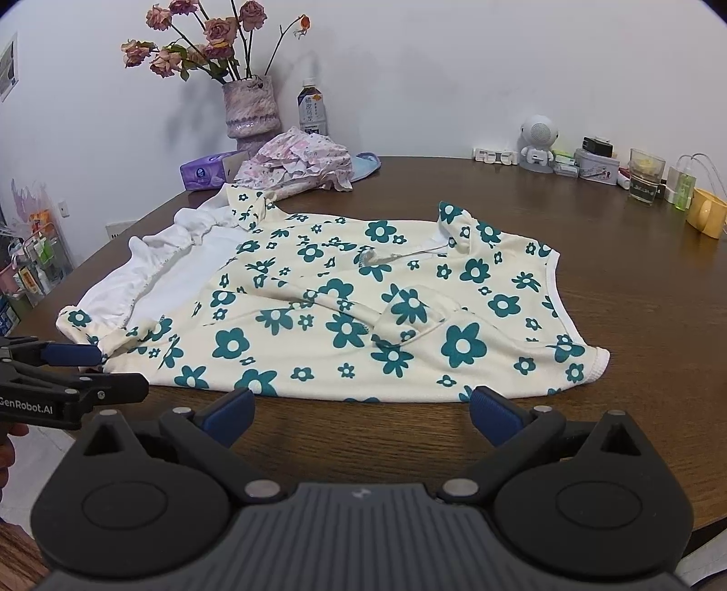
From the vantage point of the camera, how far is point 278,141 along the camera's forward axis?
0.610 meters

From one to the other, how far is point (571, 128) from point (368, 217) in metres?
0.612

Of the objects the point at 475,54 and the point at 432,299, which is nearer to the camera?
the point at 432,299

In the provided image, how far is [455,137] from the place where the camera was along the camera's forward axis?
0.724 metres

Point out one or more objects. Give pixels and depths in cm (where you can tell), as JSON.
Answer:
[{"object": "yellow mug", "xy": [706, 211]}, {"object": "drink bottle", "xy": [311, 108], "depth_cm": 69.1}, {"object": "purple tissue box", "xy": [204, 170], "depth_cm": 64.4}, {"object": "pink crumpled garment", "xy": [299, 164], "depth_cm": 56.1}]

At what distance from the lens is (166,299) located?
0.324m

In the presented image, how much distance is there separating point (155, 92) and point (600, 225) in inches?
48.37

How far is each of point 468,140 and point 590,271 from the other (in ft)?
1.808

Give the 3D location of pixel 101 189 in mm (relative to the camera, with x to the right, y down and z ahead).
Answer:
(-1086, -487, 1030)

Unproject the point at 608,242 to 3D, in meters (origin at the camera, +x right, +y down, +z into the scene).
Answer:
(0.328, -0.088, 0.364)

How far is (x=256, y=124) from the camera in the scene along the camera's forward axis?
0.699 metres

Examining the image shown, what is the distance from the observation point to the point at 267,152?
23.33 inches

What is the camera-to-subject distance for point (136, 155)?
91.8 centimetres

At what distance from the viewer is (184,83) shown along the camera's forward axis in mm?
749

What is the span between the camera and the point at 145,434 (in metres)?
0.074

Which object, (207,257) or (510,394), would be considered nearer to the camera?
(510,394)

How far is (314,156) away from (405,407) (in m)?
0.503

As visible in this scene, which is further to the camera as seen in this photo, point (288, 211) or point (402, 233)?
point (288, 211)
